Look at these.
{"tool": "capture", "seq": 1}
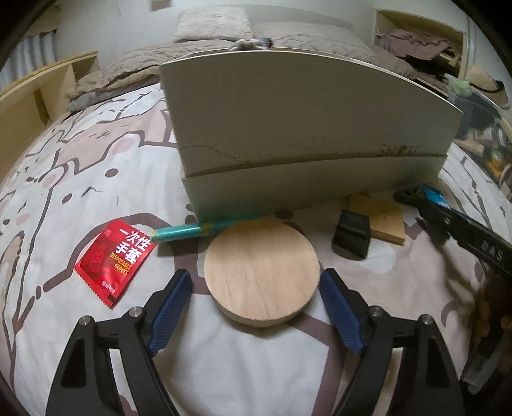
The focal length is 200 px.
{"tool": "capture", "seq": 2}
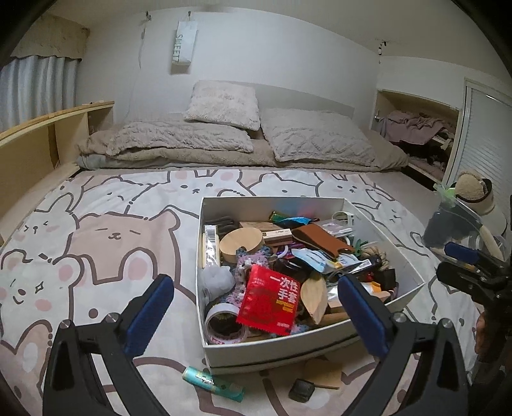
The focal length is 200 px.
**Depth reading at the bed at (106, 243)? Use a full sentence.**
Seen from the camera, the bed at (106, 243) lies at a depth of 35.1 cm.

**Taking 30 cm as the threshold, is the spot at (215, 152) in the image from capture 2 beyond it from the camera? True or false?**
True

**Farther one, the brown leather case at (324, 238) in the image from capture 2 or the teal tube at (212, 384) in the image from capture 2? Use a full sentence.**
Between the brown leather case at (324, 238) in the image from capture 2 and the teal tube at (212, 384) in the image from capture 2, the more distant from the lens is the brown leather case.

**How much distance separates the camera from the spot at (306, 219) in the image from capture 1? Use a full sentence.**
Looking through the camera, the spot at (306, 219) in the image from capture 1 is about 15.0 cm away.

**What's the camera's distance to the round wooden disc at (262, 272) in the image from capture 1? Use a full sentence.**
The round wooden disc at (262, 272) in the image from capture 1 appears at a camera distance of 10.3 cm.

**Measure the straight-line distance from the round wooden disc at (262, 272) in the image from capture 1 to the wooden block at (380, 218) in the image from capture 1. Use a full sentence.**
The straight-line distance between the round wooden disc at (262, 272) in the image from capture 1 and the wooden block at (380, 218) in the image from capture 1 is 11.3 cm.

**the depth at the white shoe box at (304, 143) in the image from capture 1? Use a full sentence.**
The white shoe box at (304, 143) in the image from capture 1 is at a depth of 11.4 cm.

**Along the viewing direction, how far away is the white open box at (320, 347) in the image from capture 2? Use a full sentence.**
The distance from the camera to the white open box at (320, 347) in the image from capture 2 is 19.1 cm.

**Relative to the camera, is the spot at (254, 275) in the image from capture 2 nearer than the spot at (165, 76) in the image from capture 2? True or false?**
True

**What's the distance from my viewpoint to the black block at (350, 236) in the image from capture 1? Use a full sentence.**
Measured from the camera, the black block at (350, 236) in the image from capture 1 is 11.8 cm away.

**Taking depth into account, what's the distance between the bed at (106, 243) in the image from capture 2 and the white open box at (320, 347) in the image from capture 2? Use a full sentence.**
distance from the bed at (106, 243) in the image from capture 2 to the white open box at (320, 347) in the image from capture 2 is roughly 45.6 cm

